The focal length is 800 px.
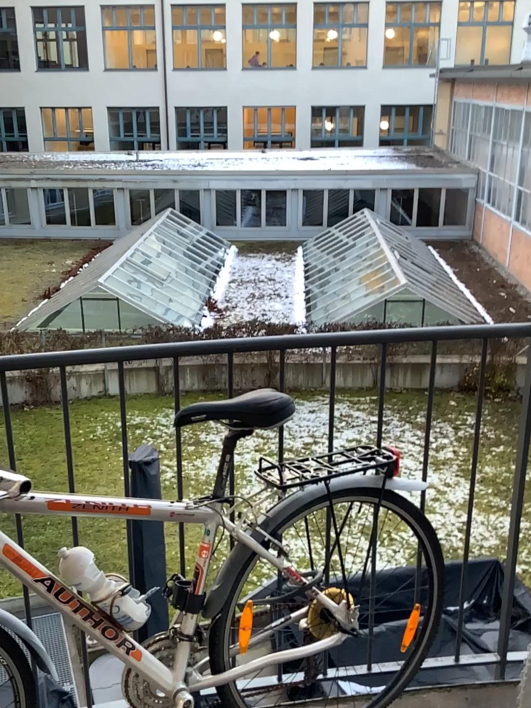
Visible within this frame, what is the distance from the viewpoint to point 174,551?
175cm

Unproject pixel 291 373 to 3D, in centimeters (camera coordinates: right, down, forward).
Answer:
(6, 5, 192)

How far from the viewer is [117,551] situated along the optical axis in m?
1.70

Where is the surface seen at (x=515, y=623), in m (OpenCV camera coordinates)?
(0.70, 0.75, 2.24)

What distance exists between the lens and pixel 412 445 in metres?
2.02

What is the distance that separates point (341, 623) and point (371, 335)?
29.3 inches

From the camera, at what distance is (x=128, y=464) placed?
1.69 metres

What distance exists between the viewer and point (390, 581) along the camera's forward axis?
2.13 m

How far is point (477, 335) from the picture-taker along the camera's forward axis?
1975 millimetres

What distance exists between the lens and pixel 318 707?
2.09m

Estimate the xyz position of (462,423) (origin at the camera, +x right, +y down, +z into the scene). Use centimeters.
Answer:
(50, 18, 205)

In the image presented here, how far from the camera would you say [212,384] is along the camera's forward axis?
1864mm

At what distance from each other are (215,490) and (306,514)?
0.88 feet

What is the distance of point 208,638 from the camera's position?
1850mm

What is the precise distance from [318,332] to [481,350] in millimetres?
419
